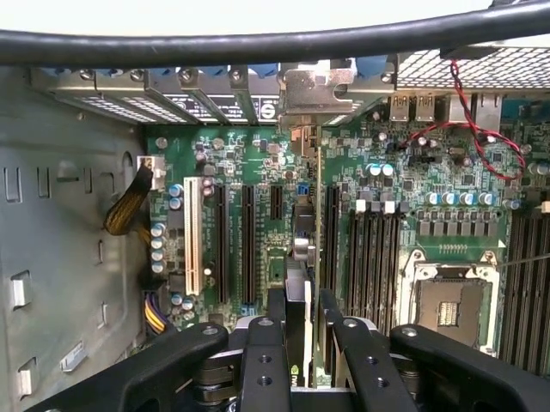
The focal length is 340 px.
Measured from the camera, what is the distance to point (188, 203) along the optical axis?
23.9cm

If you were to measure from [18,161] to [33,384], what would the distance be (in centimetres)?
9.4

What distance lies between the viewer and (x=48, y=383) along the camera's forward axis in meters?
0.153

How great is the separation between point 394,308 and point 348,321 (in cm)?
16.1

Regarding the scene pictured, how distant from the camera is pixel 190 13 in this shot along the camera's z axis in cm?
9.2

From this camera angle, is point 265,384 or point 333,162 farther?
point 333,162

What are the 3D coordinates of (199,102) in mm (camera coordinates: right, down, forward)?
(-37, -53, 167)

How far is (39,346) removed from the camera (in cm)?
14.7

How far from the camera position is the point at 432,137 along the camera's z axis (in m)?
0.247

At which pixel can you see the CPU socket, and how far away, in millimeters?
[451,310], 262 millimeters

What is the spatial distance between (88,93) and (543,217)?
29.5cm

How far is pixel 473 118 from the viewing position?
220 millimetres

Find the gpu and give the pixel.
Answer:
(301,258)

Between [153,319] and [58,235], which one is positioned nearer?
[58,235]

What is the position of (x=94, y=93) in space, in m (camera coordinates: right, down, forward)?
(-0.076, -0.049, 0.141)

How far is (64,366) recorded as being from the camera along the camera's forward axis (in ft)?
0.541

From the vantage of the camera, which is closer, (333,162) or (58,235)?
(58,235)

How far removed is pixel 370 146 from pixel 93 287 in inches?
8.06

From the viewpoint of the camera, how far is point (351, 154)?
0.249 meters
